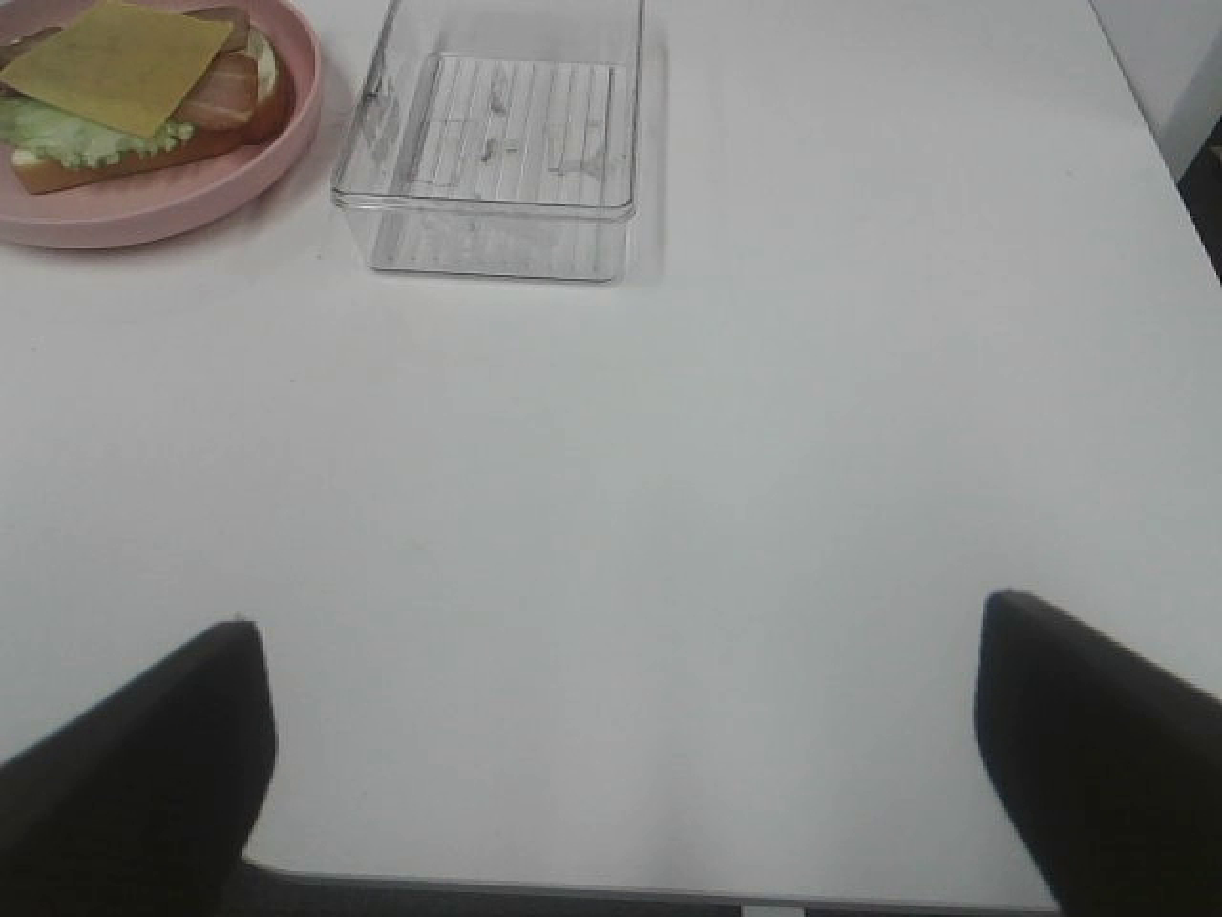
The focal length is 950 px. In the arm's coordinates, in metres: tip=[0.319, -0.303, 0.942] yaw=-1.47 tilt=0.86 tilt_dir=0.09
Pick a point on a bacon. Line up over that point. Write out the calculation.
Bacon: at (218, 104)
Going straight down, the gripper lands at: (581, 841)
Error right in the image ≈ -0.183 m
Error up in the image ≈ 0.338 m
Image right, in the arm's axes = (cos(yaw), sin(yaw)) = (cos(-1.47), sin(-1.47)) = (0.101, -0.995)
Image up, in the arm's axes = (-sin(yaw), cos(yaw)) = (0.995, 0.101)
Move = error right * image right + error up * image up = -0.183 * (0.101, -0.995) + 0.338 * (0.995, 0.101) = (0.318, 0.216) m
New position = tip + move = (0.319, -0.303) + (0.318, 0.216) = (0.637, -0.087) m
Distance to move = sqrt(0.318^2 + 0.216^2) = 0.384 m
Lined up before moving (within 0.02 m)? 0.384 >= 0.02, so no
